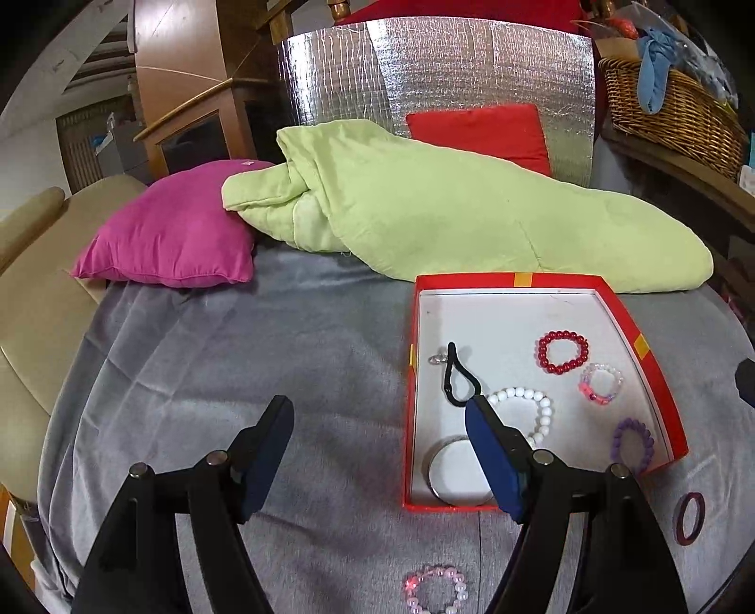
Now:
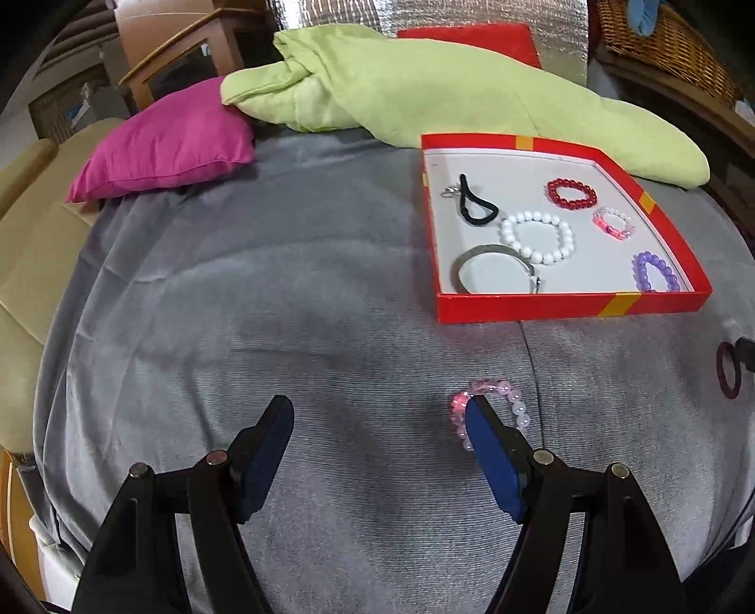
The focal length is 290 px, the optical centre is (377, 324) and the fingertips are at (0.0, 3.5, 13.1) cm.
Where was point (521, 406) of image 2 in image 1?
[462, 586]
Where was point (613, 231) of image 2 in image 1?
[597, 398]
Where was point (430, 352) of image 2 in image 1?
[394, 539]
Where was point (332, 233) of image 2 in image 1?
[319, 398]
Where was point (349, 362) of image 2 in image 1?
[327, 540]
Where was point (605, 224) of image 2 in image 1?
[590, 391]
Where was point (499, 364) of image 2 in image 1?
[451, 553]
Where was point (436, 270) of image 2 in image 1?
[408, 463]
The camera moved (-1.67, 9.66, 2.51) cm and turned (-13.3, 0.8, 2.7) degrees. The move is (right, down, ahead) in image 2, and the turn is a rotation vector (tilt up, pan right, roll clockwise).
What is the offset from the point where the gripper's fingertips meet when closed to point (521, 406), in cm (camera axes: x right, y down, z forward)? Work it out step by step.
Same point in image 1: (462, 586)
Lens distortion: too large to triangulate
Depth by eye ≈ 14.5 cm
Right of the camera ≈ 8.1 cm
Down from the camera ≈ 4.7 cm
From the fingertips = (right, down, depth) - fingertips = (8.1, 4.7, 14.5) - (0.0, 3.5, 13.1) = (8.1, 1.2, 1.4) cm
Between the fingers? no
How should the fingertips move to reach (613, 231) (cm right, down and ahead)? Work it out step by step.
Same point in image 1: (597, 398)
Lens distortion: too large to triangulate
Depth by eye ≈ 19.6 cm
Right of the camera ≈ 22.3 cm
Down from the camera ≈ -8.8 cm
From the fingertips = (right, down, depth) - fingertips = (22.3, -8.8, 19.6) - (0.0, 3.5, 13.1) = (22.3, -12.3, 6.5) cm
Between the fingers? no
